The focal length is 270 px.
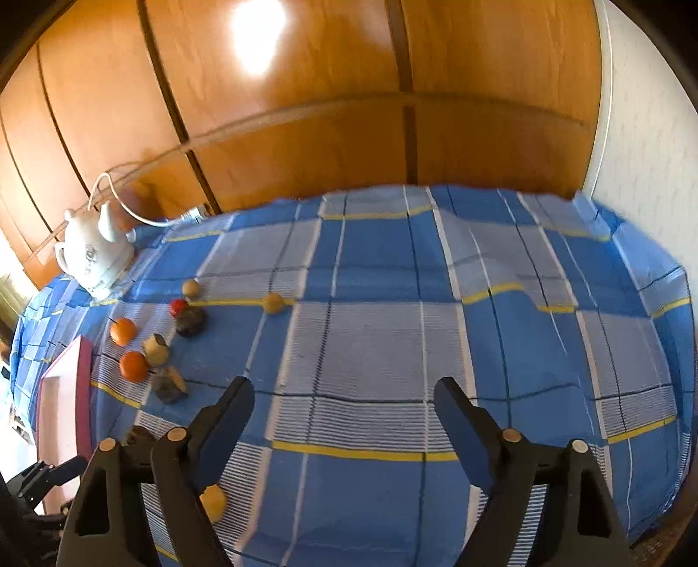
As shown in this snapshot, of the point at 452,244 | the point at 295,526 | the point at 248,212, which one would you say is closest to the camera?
the point at 295,526

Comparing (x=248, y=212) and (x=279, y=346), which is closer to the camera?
(x=279, y=346)

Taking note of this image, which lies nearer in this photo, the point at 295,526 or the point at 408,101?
the point at 295,526

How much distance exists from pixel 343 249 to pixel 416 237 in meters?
0.093

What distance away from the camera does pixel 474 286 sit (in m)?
0.253

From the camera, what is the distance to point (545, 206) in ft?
1.091

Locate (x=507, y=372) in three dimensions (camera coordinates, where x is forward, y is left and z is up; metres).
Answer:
(0.196, -0.142, -0.059)

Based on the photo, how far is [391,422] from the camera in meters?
0.194

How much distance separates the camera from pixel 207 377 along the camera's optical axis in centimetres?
24.5

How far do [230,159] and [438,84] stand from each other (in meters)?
0.362

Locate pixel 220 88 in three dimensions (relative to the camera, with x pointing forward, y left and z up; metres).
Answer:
(0.283, 0.191, 0.337)

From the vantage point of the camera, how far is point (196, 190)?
0.436 meters

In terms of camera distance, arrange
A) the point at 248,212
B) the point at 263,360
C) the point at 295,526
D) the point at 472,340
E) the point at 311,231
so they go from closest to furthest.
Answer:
1. the point at 295,526
2. the point at 472,340
3. the point at 263,360
4. the point at 311,231
5. the point at 248,212

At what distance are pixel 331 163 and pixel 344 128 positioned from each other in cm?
6.7

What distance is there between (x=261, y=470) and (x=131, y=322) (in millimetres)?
275

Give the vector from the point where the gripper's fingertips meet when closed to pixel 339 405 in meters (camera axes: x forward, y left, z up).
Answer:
(0.080, 0.005, -0.046)

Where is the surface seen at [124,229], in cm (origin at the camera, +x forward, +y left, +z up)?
(50.2, 56.5, 19.5)

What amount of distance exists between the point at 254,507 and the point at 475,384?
20.7cm

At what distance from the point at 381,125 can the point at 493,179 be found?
215 mm

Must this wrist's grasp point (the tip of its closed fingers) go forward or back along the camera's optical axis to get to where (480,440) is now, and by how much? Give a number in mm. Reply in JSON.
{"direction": "back", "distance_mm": 64}

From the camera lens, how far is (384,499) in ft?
0.509

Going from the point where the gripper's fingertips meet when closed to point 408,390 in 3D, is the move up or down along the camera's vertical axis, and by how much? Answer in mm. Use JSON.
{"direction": "down", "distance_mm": 34}

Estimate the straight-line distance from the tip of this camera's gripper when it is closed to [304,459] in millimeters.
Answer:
106

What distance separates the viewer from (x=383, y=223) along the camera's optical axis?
349 millimetres

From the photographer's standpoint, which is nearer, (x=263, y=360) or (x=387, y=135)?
(x=263, y=360)

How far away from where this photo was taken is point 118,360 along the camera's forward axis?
0.265 meters

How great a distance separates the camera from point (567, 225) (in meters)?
0.299
